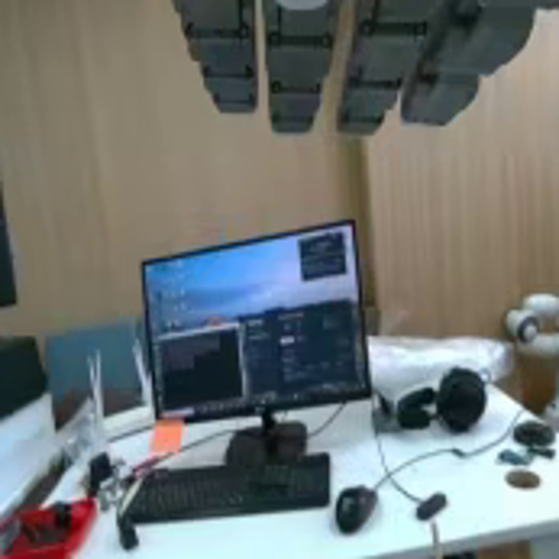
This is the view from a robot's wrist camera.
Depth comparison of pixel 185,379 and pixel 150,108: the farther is pixel 150,108.
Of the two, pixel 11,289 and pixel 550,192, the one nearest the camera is pixel 11,289.
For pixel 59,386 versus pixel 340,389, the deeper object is pixel 59,386.
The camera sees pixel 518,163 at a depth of 2.62 m.
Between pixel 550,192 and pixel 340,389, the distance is 2.25 m.
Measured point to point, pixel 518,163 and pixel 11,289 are 2.63 m apart.
